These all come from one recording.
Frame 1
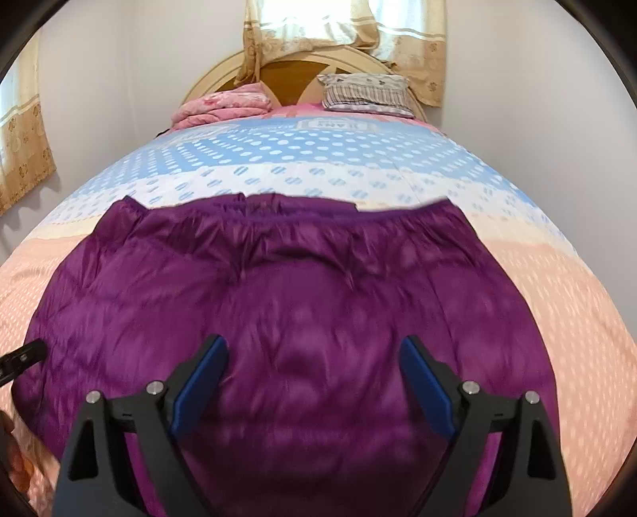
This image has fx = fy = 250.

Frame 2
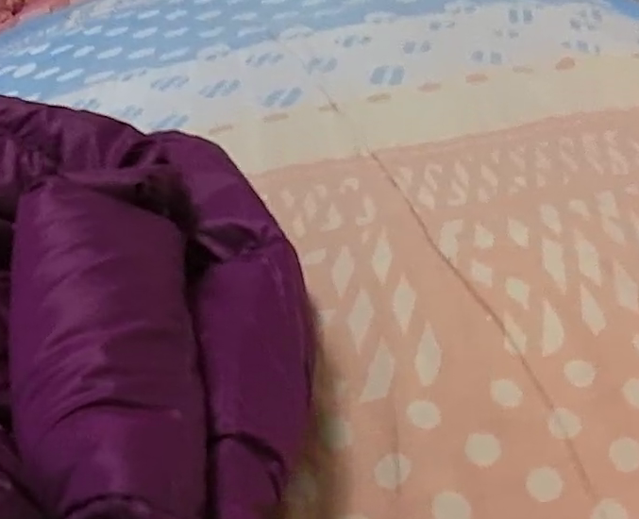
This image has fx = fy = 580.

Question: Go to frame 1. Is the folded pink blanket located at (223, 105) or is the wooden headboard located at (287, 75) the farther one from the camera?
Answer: the wooden headboard

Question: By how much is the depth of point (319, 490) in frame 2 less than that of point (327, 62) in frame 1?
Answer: 102.4 cm

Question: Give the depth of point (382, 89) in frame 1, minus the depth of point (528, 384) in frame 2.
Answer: 98.0 cm

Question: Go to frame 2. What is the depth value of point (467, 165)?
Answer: 24.6 cm

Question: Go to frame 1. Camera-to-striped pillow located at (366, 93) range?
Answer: 112.9 cm

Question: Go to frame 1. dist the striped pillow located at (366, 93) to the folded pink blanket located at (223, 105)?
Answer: 82.2 cm

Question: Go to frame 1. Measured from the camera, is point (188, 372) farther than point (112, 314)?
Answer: no

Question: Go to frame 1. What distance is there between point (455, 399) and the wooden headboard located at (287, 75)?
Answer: 181.0 cm

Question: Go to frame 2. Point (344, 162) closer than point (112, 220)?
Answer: no

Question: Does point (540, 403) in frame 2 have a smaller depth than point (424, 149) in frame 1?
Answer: yes

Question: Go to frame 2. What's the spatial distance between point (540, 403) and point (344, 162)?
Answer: 15.3 cm

